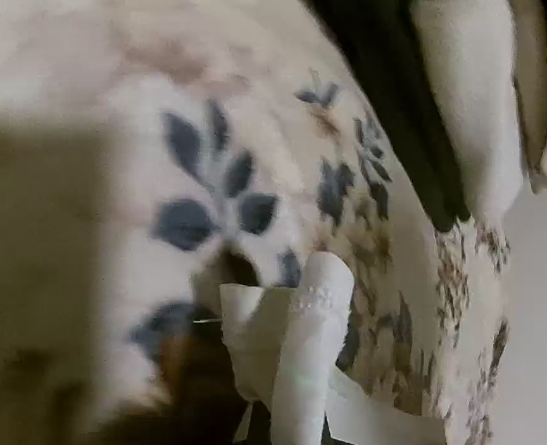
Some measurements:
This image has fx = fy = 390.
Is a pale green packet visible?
no
Where in the image do you see the black cloth, and how far from the camera (in cm)?
(396, 68), 23.9 cm
Give a pixel on the floral bedspread, and its distance along the optical axis in cm.
(27, 37), 8.2 cm
What depth would a depth sensor at the camera report for point (182, 137)? Reply in plain English.
It's about 12.5 cm away.
